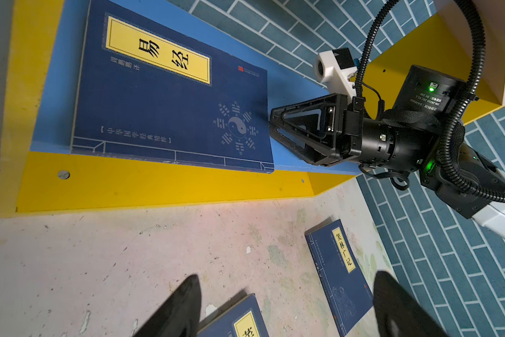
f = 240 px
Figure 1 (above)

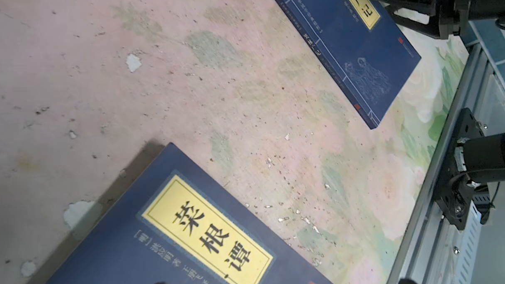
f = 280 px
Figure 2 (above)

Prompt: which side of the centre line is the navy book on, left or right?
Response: Right.

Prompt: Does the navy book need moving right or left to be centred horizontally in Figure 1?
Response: Right.

